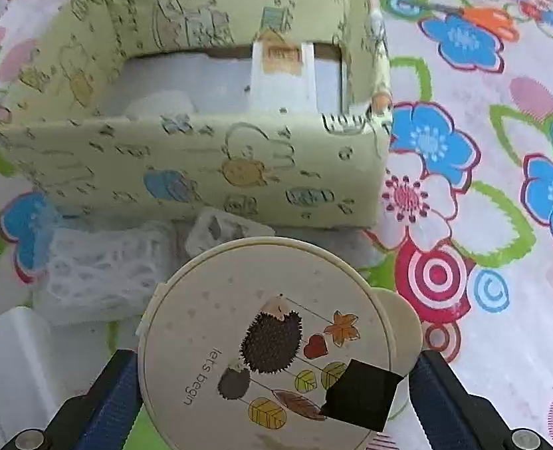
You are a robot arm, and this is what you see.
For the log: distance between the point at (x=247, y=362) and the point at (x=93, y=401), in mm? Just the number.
43

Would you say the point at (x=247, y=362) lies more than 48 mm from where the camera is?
yep

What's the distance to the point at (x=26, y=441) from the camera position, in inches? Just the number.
2.6

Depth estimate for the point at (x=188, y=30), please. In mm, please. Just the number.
274

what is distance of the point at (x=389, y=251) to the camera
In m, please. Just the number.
0.238

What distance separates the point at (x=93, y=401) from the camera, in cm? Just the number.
8.5

